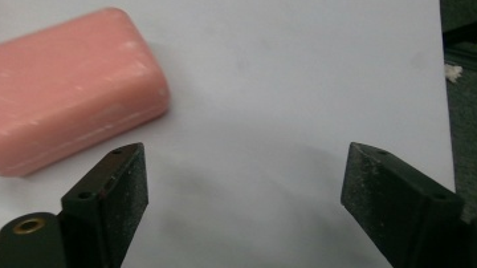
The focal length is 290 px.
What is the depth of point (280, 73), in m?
0.150
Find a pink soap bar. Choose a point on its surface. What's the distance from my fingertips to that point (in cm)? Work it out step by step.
Where the fingertips would meet: pixel (243, 167), depth ≈ 11.2 cm
Pink soap bar: pixel (64, 86), depth ≈ 11.0 cm
Forward = object depth − fingertip depth = 11.0 − 11.2 = -0.2 cm
Right of the fingertips ≈ -6.9 cm
Down from the fingertips ≈ -3.1 cm
Total distance = √(forward² + right² + down²) = √((-0.2)² + (-6.9)² + (-3.1)²) = 7.6 cm
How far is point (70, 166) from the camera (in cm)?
12.5
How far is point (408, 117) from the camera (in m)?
0.140
